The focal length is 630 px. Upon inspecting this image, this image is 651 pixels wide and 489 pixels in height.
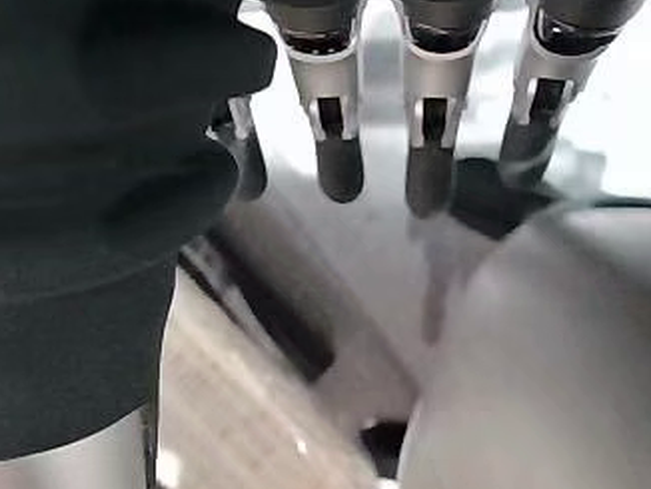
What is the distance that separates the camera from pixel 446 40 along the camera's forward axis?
14.0 centimetres

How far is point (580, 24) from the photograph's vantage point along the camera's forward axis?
0.116m

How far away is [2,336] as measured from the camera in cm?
6.1

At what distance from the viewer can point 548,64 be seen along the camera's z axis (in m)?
0.142

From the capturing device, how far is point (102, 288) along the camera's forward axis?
6.4 centimetres

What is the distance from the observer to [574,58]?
0.457 feet

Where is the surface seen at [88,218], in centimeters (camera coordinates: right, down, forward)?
(-2.2, -0.2, 6.1)

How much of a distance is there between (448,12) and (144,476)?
3.68 inches

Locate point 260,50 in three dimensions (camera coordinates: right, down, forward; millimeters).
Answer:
(-7, -21, 73)

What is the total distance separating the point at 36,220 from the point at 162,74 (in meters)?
0.018

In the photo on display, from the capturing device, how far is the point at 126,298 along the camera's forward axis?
2.63 inches

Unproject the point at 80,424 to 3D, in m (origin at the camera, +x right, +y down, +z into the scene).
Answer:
(-0.027, 0.020, 0.067)

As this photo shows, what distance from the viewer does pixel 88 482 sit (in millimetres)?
69

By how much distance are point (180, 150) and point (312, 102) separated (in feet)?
0.324

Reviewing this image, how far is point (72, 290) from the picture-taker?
6.2 centimetres
